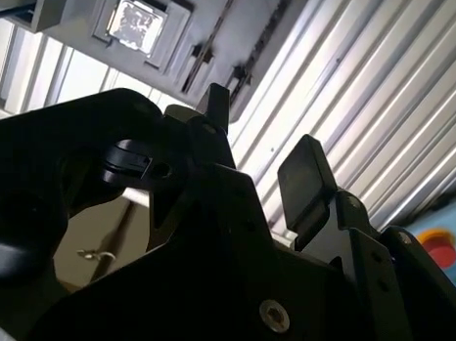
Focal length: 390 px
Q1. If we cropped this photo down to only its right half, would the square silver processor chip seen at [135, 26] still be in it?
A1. no

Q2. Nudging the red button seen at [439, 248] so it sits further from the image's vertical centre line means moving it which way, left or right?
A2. right

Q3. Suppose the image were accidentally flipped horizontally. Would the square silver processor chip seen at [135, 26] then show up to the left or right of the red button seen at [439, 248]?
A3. right

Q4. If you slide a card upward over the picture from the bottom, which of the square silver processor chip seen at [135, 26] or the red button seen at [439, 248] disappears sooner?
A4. the red button

